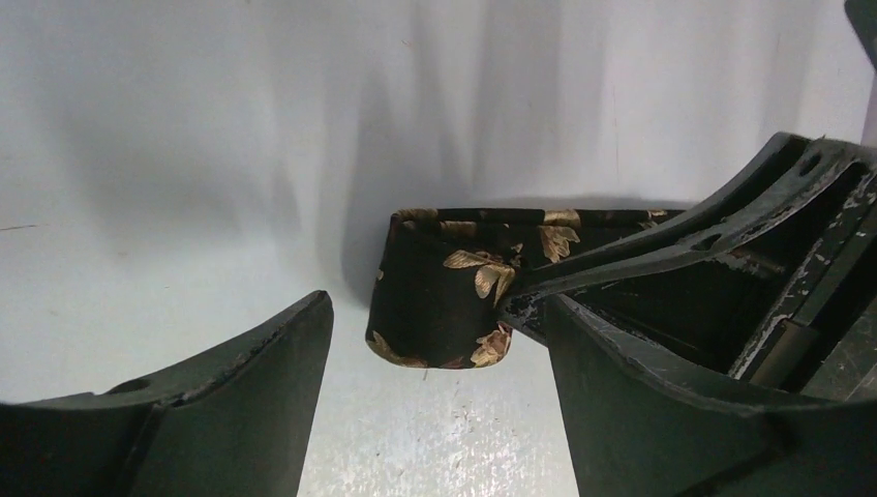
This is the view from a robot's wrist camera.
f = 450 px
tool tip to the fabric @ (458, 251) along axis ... 2 centimeters
